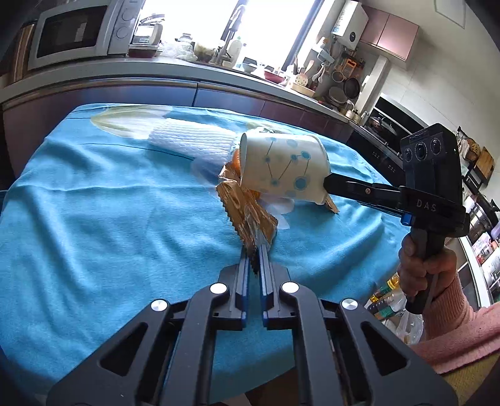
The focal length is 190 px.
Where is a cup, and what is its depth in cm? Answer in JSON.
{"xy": [283, 165], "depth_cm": 15.6}
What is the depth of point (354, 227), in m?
0.266
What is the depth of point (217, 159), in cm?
23.2
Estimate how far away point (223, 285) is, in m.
0.079
